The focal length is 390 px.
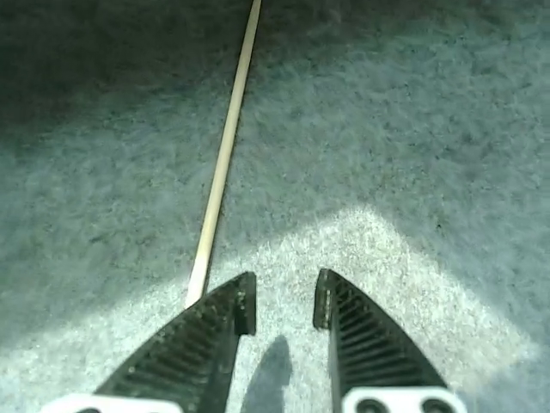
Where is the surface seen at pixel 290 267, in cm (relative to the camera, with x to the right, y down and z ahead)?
(0.3, 2.8, 18.5)

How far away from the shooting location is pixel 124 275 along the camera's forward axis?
0.18 metres

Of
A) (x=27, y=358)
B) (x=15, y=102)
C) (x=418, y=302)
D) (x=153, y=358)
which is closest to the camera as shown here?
(x=153, y=358)

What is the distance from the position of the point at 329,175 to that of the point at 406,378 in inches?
5.39

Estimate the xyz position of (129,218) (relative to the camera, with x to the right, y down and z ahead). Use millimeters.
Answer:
(-77, 5, 192)

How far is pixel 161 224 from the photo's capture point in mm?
191

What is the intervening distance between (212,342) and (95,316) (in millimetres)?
98

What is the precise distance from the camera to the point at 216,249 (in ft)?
0.61

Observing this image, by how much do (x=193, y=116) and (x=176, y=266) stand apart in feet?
0.29

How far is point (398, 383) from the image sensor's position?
0.08 m

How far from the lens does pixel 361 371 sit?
0.283 ft

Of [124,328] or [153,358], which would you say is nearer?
[153,358]

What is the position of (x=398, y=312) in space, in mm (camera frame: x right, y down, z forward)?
(54, 49, 183)

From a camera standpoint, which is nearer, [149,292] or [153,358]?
[153,358]

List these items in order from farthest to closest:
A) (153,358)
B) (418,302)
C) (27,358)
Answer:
(418,302), (27,358), (153,358)

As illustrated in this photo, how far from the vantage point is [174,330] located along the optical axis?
9.8 cm

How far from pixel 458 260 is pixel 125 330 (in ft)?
0.53

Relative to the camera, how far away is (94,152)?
20.6 cm

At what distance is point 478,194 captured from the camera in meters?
0.21

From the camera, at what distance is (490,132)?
23.2 cm

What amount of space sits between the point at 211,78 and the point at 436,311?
0.18m

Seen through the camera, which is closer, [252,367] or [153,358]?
[153,358]
